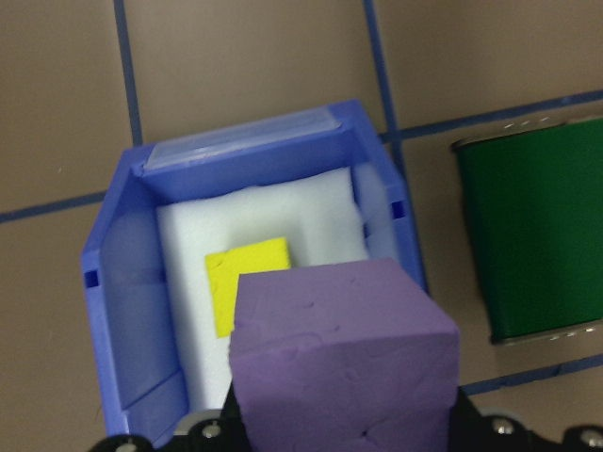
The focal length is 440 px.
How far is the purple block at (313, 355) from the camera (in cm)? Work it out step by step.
True size ≈ 5.8 cm
Opposite edges: (230, 355), (459, 355)
Apparent size = 459 - 230 = 229 px
Depth = focal length * true size / apparent size = 440 * 5.8 / 229 = 11.1 cm
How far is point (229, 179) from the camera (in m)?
0.36
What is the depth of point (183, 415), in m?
0.34
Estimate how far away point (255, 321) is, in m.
0.12
